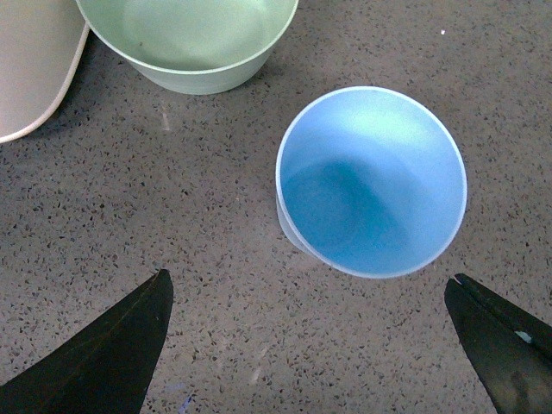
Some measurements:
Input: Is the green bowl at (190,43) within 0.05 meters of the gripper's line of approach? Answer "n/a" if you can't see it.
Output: no
